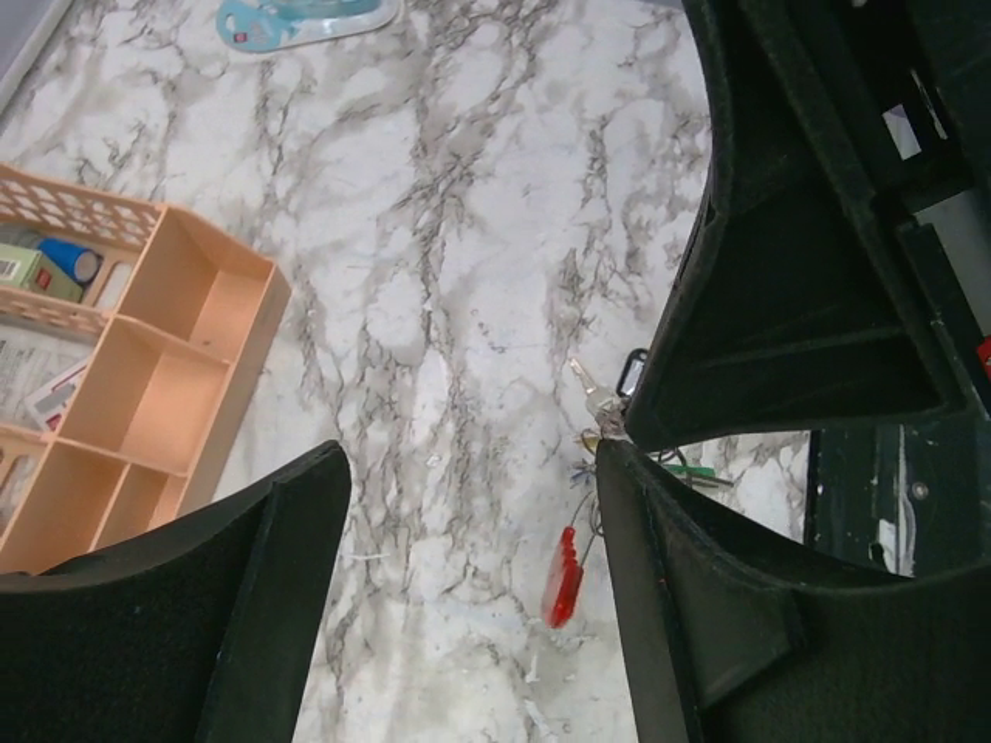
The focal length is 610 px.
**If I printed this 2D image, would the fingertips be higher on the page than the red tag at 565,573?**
Yes.

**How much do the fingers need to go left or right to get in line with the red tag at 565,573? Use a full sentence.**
The lateral shift required before the jaws line up with the red tag at 565,573 is 5.3 centimetres to the right.

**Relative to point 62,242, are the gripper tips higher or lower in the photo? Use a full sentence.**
In the photo, the gripper tips appear lower than point 62,242.

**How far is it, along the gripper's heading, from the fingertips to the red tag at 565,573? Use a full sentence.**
The red tag at 565,573 lies ahead of the gripper tips, along the gripper axis, by 8.4 centimetres.

